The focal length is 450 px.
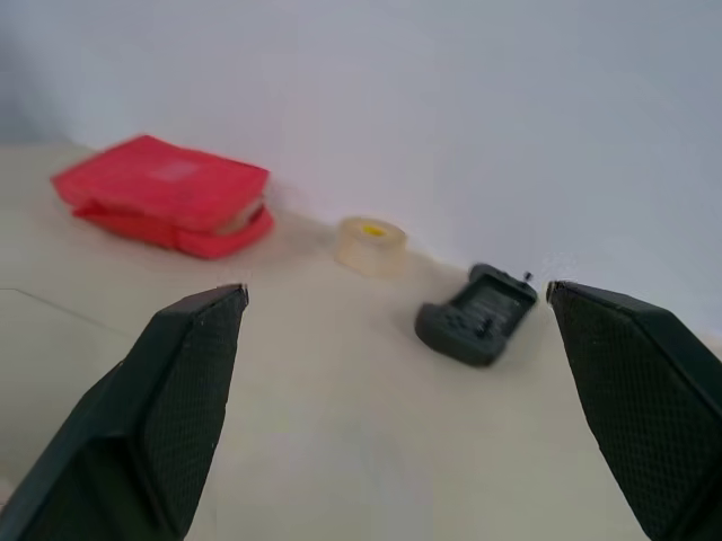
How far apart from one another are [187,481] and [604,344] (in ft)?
0.24

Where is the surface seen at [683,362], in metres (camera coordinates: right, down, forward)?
(0.049, 0.014, 0.064)

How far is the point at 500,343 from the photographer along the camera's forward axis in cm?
47.0

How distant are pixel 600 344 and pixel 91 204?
0.63 metres

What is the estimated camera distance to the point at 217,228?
0.57 metres

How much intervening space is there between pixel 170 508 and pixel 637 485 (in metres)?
0.07

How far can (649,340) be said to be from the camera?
0.224ft

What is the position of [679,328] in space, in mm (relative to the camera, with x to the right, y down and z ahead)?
(53, 10, 71)

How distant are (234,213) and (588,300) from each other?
558 millimetres

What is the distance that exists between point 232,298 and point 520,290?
57.2 centimetres

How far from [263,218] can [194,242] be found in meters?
0.14

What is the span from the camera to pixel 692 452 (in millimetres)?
60

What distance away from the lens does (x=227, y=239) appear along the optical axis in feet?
1.95

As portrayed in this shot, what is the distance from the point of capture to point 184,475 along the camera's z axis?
0.07 m

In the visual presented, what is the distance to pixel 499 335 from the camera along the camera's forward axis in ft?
1.59

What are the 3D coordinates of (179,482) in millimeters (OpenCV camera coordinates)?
(-25, 32, 65)

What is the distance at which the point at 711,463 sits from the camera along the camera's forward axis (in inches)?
2.25

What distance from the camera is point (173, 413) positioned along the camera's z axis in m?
0.06
